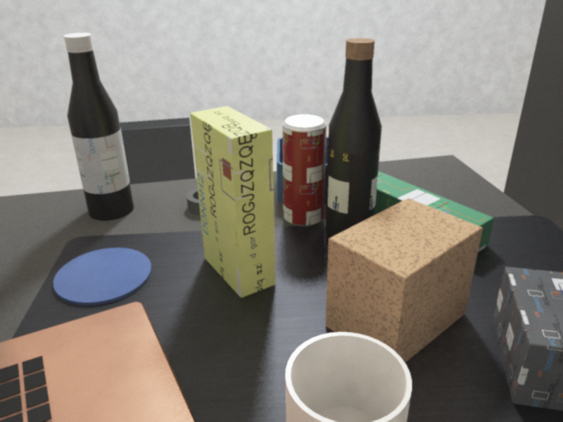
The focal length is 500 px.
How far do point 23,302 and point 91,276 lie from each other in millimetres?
70

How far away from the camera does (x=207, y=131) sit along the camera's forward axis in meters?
0.476

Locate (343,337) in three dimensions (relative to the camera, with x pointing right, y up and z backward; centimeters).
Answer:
(4.4, -9.0, -35.9)

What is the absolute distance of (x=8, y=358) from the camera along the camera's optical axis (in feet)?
1.416

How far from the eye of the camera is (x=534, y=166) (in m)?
0.840

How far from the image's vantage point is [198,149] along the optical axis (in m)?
0.509

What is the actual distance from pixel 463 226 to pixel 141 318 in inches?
12.10

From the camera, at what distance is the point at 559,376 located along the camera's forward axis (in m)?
0.376

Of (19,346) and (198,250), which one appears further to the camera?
(198,250)

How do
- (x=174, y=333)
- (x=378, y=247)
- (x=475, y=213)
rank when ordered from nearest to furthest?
1. (x=378, y=247)
2. (x=174, y=333)
3. (x=475, y=213)

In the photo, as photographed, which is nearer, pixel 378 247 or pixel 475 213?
pixel 378 247

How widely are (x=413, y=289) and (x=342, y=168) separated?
0.208 m

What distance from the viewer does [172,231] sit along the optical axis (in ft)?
2.104

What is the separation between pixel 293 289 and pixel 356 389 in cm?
16.5

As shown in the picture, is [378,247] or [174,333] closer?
[378,247]

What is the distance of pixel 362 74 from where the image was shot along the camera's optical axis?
53.1cm

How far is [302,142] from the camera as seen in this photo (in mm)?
588

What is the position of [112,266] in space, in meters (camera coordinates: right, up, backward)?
(-0.190, -0.063, -0.565)

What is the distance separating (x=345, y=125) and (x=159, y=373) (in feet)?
1.031

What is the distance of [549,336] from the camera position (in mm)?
375

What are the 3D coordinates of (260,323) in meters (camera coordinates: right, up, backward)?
(-0.021, -0.109, -0.484)

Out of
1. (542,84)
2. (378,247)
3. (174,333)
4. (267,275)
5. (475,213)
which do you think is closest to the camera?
(378,247)

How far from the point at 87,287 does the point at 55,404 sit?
16.2 centimetres
